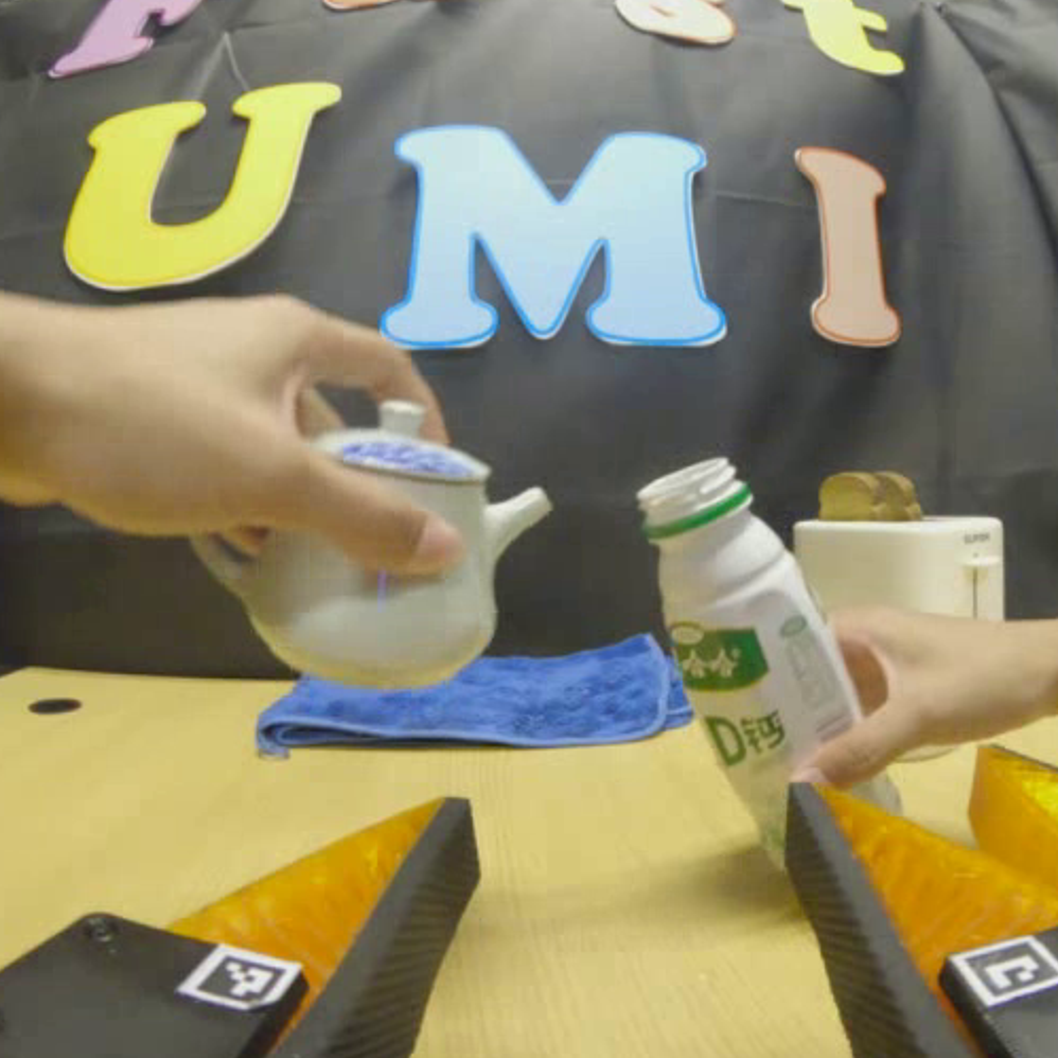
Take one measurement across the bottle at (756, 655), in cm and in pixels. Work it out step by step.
True size ≈ 5.5 cm
Edges: (685, 686), (828, 625)
Size in the image = √((828 - 685)² + (686 - 625)²) = 155 px
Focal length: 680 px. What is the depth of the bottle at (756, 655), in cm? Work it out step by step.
Depth = focal length · true size / size in the image = 680 · 5.5 / 155 = 24.1 cm
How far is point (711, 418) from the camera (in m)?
0.760
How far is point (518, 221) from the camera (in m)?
0.715
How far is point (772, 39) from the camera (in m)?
0.827
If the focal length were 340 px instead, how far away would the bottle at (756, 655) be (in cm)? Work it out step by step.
Depth = focal length · true size / size in the image = 340 · 5.5 / 155 = 12.1 cm
